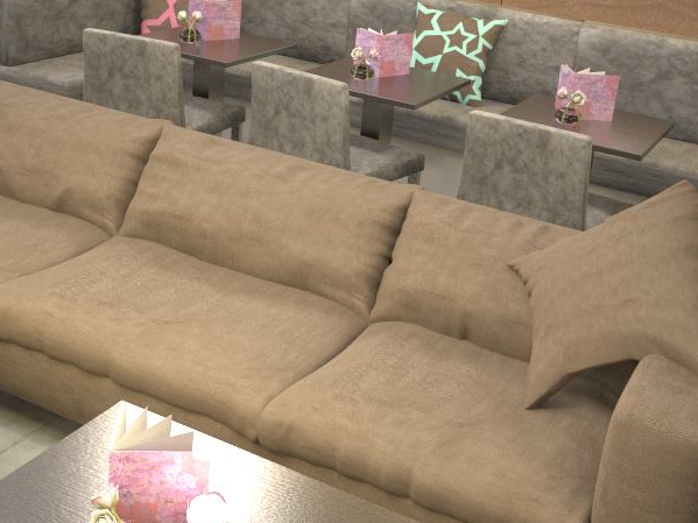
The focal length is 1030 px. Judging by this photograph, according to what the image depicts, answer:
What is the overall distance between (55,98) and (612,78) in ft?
5.96

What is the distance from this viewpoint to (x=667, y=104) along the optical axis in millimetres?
4009

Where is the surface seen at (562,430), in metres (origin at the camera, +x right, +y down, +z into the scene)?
(0.43, 0.34, 2.13)

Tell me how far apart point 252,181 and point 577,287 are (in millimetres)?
934

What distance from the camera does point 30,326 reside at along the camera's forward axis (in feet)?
7.99

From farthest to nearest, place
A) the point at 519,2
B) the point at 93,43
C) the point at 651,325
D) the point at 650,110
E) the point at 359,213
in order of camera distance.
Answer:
1. the point at 519,2
2. the point at 650,110
3. the point at 93,43
4. the point at 359,213
5. the point at 651,325

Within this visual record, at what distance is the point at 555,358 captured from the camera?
2156 millimetres

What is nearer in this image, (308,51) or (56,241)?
(56,241)

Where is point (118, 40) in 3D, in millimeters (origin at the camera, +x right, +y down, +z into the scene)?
(-801, -767, 3527)

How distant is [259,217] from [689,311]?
112 cm

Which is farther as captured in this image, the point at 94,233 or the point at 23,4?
the point at 23,4

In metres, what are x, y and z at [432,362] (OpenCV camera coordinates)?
(0.19, 0.22, 2.34)

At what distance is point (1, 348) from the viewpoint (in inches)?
99.1

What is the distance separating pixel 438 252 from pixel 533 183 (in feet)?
2.19

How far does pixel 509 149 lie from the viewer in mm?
2989

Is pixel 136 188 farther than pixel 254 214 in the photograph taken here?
Yes

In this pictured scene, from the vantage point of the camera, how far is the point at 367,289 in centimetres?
255

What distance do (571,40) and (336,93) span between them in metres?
1.37

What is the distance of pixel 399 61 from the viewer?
12.4 ft

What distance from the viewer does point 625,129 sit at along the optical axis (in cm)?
337

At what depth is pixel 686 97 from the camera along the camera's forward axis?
13.0 ft

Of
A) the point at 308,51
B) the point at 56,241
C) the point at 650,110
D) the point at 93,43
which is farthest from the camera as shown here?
the point at 308,51

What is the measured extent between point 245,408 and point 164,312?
390 millimetres
